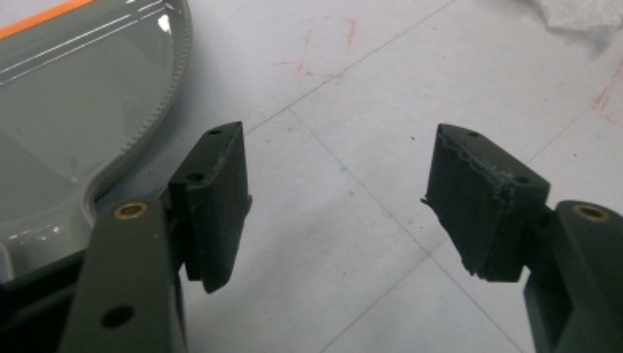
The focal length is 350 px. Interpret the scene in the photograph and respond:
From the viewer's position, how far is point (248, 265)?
136 mm

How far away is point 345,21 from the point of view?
7.66 inches

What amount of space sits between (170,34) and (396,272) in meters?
0.172

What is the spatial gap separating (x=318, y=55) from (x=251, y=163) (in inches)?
2.82

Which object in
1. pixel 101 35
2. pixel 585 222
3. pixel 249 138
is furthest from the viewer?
pixel 101 35

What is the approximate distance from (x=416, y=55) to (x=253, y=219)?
0.393 feet

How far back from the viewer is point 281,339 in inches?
4.87

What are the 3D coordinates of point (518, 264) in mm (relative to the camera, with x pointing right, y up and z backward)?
(50, -21, -81)

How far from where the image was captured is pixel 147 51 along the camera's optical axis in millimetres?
189

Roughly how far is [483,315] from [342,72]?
126mm

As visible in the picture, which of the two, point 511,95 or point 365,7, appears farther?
point 365,7

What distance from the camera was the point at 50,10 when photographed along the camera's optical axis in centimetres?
20.1

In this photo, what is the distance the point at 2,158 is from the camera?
0.162m

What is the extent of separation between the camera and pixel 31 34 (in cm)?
19.4

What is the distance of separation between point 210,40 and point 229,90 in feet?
0.123

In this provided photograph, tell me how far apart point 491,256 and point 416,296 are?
0.053m

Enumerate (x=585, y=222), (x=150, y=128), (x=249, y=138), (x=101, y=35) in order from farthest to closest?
(x=101, y=35), (x=249, y=138), (x=150, y=128), (x=585, y=222)

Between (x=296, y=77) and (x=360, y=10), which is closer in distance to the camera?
(x=296, y=77)

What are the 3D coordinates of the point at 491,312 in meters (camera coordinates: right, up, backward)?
(0.066, -0.050, -0.125)

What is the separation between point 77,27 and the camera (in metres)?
0.196

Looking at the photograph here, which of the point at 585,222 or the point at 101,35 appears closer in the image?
the point at 585,222

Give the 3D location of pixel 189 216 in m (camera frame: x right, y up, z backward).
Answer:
(-0.028, -0.009, -0.081)

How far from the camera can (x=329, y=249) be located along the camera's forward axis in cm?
13.8
